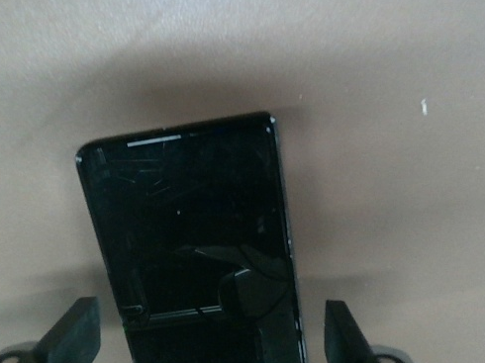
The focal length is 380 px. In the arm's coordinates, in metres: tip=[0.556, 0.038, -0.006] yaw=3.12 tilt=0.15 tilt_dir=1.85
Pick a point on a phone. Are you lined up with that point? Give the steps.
Phone: at (194, 268)
Where the gripper would land: (215, 309)
Error right in the picture ~ -0.008 m
Error up in the picture ~ 0.030 m
Picture right, in the arm's axes = (cos(yaw), sin(yaw)) = (cos(3.12), sin(3.12)) = (-1.000, 0.022)
Picture up, in the arm's axes = (-sin(yaw), cos(yaw)) = (-0.022, -1.000)
Move = error right * picture right + error up * picture up = -0.008 * (-1.000, 0.022) + 0.030 * (-0.022, -1.000) = (0.007, -0.030) m
New position = tip + move = (0.556, 0.038) + (0.007, -0.030) = (0.563, 0.008) m
Distance to move = sqrt(0.007**2 + (-0.030)**2) = 0.031 m
Lined up (within 0.02 m)? 0.031 >= 0.02, so no
